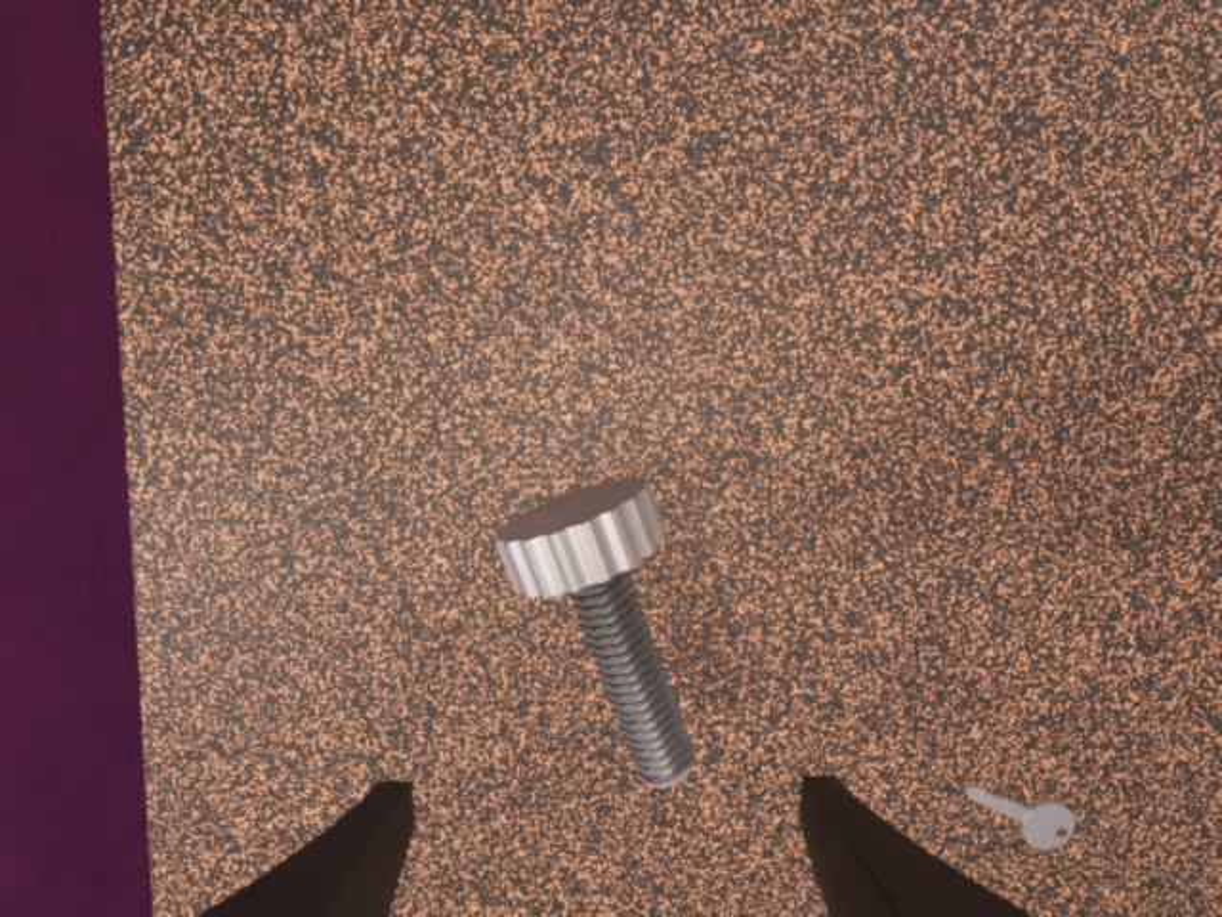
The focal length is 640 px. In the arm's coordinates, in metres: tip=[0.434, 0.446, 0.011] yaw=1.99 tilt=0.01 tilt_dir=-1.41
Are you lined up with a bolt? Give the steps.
Bolt: at (610, 612)
Spot straight below the gripper: (608, 662)
Offset right in the image: about 0.001 m
Offset up in the image: about 0.017 m
Image right, in the arm's axes = (cos(yaw), sin(yaw)) = (cos(1.99), sin(1.99)) = (-0.407, 0.913)
Image up, in the arm's axes = (-sin(yaw), cos(yaw)) = (-0.913, -0.407)
Move = offset right * image right + offset up * image up = 0.001 * (-0.407, 0.913) + 0.017 * (-0.913, -0.407) = (-0.016, -0.006) m
New position = tip + move = (0.434, 0.446) + (-0.016, -0.006) = (0.418, 0.440) m
Length of the move = sqrt((-0.016)^2 + (-0.006)^2) = 0.017 m
Lined up (within 0.02 m)? 0.017 < 0.02, so yes
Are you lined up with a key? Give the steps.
Key: at (1032, 818)
Spot straight below the gripper: (608, 662)
Offset right in the image: about 0.151 m
Offset up in the image: about -0.074 m
Image right, in the arm's axes = (cos(yaw), sin(yaw)) = (cos(1.99), sin(1.99)) = (-0.407, 0.913)
Image up, in the arm's axes = (-sin(yaw), cos(yaw)) = (-0.913, -0.407)
Move = offset right * image right + offset up * image up = 0.151 * (-0.407, 0.913) + (-0.074) * (-0.913, -0.407) = (0.006, 0.168) m
New position = tip + move = (0.434, 0.446) + (0.006, 0.168) = (0.440, 0.614) m
Length of the move = sqrt(0.006^2 + 0.168^2) = 0.168 m
Lined up (within 0.02 m)? 0.168 >= 0.02, so no
